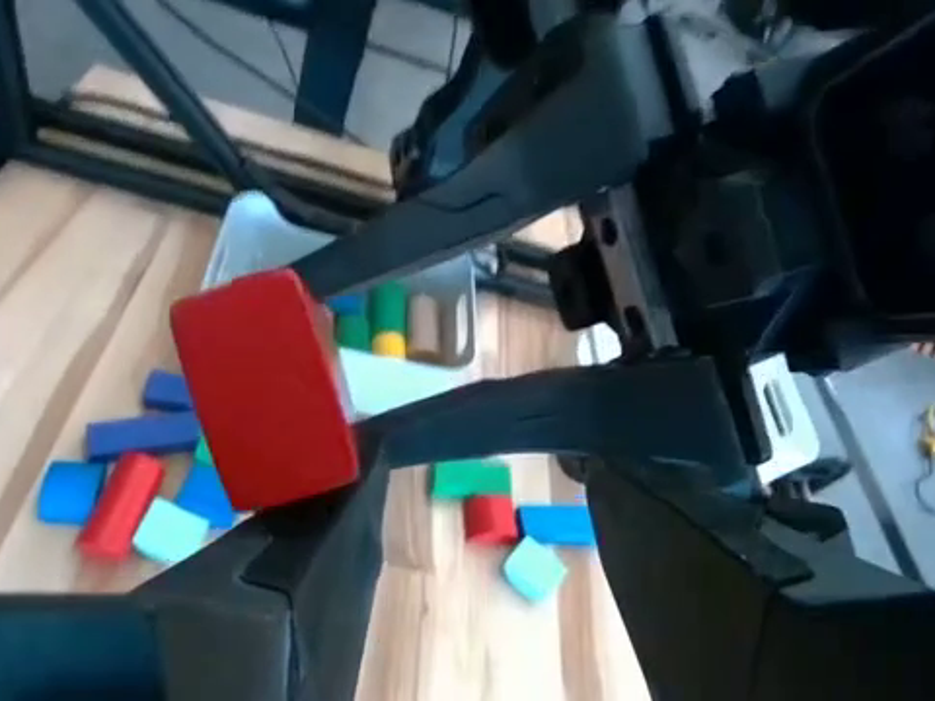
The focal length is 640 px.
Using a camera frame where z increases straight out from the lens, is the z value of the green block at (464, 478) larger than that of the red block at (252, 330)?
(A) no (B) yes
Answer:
B
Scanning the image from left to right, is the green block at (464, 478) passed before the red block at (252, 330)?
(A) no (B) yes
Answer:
A
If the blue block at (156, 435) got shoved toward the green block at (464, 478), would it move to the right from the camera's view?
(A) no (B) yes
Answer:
B
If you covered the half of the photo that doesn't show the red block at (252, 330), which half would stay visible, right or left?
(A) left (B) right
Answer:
A
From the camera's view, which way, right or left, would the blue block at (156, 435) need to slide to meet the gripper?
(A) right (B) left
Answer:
A
